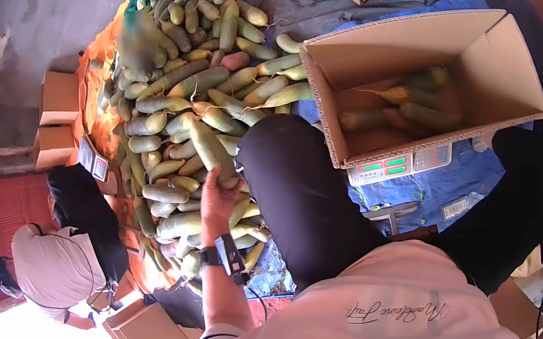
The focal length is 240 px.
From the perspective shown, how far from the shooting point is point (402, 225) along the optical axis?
655 mm

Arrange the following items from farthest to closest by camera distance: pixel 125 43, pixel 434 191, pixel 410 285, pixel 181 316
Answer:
1. pixel 181 316
2. pixel 125 43
3. pixel 434 191
4. pixel 410 285

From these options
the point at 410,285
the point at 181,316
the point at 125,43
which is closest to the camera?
the point at 410,285

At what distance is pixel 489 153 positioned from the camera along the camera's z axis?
21.00 inches

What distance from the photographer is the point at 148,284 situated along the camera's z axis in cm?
116.0

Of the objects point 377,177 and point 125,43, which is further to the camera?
point 125,43

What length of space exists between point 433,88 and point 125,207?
1.411 metres

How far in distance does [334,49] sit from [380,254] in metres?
0.335

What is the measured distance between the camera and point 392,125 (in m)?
0.495

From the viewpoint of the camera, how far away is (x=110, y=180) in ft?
3.489

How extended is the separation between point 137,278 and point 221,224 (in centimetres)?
118.1

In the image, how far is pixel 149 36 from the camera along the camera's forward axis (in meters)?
0.756

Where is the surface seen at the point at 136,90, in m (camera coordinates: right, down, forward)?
(-0.482, -0.264, 0.699)

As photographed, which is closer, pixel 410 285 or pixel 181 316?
pixel 410 285

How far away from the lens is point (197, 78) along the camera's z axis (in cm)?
67.4

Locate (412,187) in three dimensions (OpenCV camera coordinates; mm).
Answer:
(432, 60, 644)

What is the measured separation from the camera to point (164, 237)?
2.508 ft

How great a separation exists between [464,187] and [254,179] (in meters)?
0.686

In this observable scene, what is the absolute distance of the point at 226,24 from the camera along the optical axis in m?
0.703

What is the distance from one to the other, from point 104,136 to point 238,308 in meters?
1.275

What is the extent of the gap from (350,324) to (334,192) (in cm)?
18.0

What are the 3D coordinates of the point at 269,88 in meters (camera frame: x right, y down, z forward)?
(-0.011, -0.246, 0.702)
